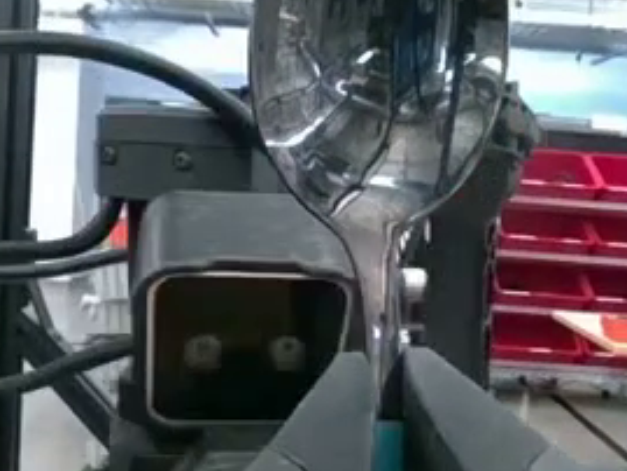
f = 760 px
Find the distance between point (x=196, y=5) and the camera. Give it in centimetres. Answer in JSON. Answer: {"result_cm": 485.3}
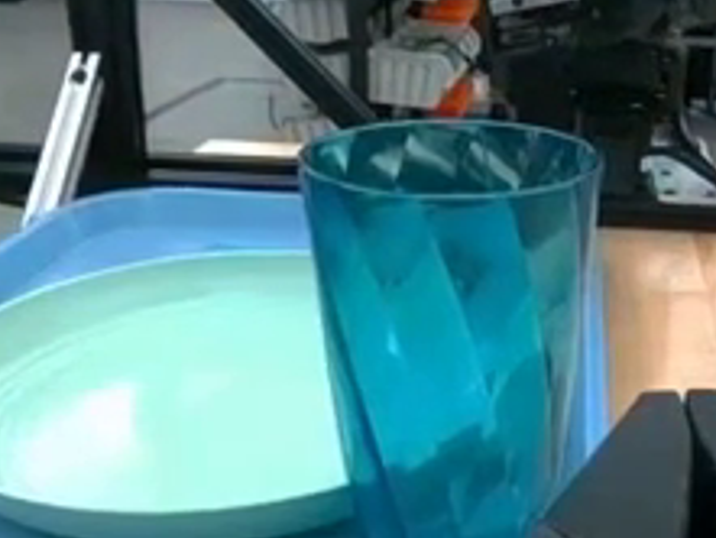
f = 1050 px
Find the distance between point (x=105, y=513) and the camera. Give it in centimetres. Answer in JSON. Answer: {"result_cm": 36.4}
